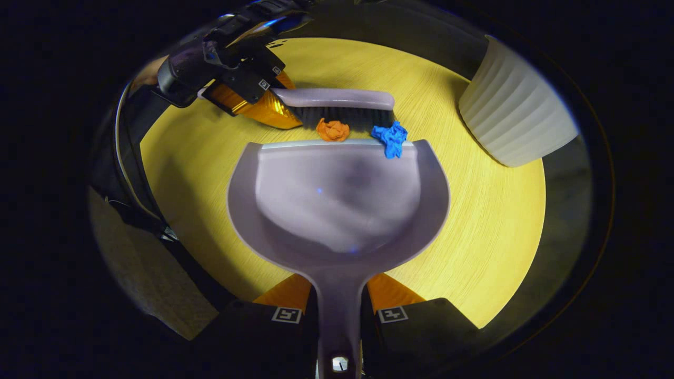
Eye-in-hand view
Prompt: Find the depth of the point at x=387, y=189. Give it in inches. Round it. Format: JSON
Response: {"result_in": 7}

Prompt: Checking: how far is the point at x=410, y=73 from my camera right now (inches)? Round it. Format: JSON
Response: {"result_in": 10}

Prompt: How long would a straight line from the point at x=410, y=73 to the point at x=311, y=318 be (inches)? Round it. Format: JSON
Response: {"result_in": 17}

Prompt: What is the depth value of the point at x=412, y=115 (inches)? Round it. Format: JSON
Response: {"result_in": 8}

Prompt: In this picture, how far from the camera is the point at x=335, y=307 (inches)? Round it. Format: JSON
Response: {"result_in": 3}

Prompt: What's the range from the camera to the point at x=201, y=248 (inches)? Round it. Format: JSON
Response: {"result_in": 7}

Prompt: Is the point at x=474, y=164 nearer to the point the photo was taken from than the point at x=311, y=318? Format: JSON
Response: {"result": false}

